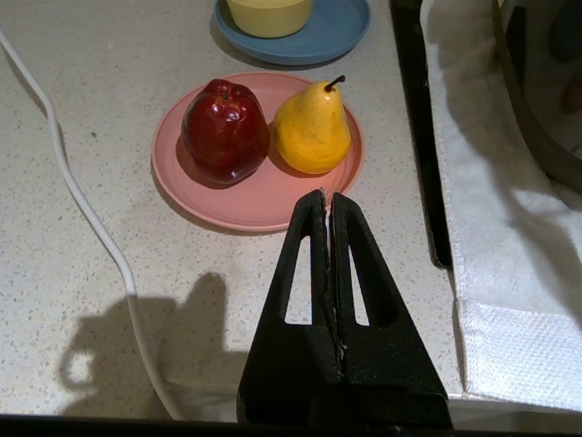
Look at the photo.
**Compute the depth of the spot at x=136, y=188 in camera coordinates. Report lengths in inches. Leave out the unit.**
13.4

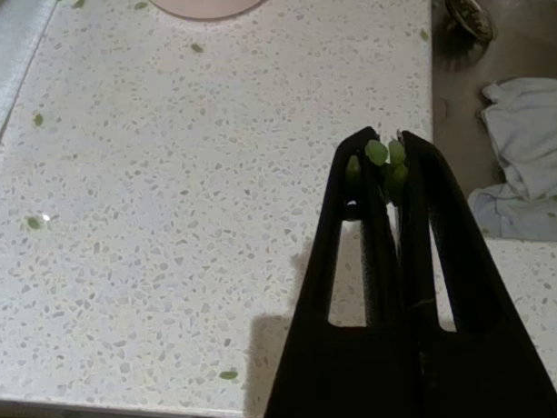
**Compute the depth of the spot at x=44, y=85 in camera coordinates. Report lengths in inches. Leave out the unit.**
14.9

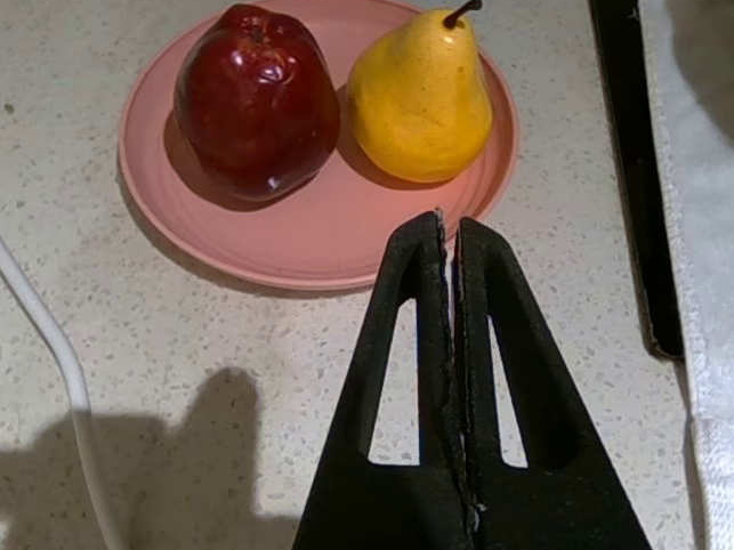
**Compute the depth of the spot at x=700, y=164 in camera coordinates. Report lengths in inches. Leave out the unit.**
14.3

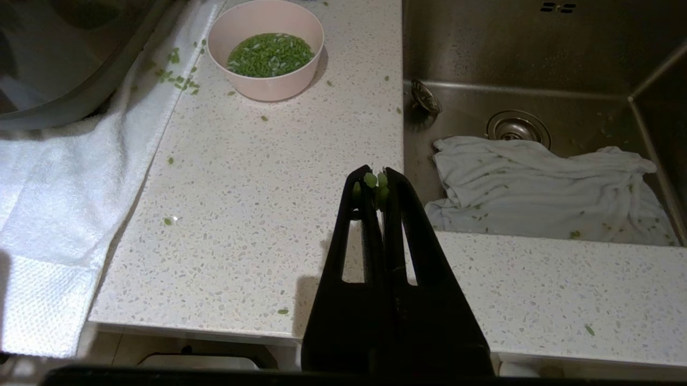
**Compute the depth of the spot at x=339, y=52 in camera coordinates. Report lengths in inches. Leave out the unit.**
16.1

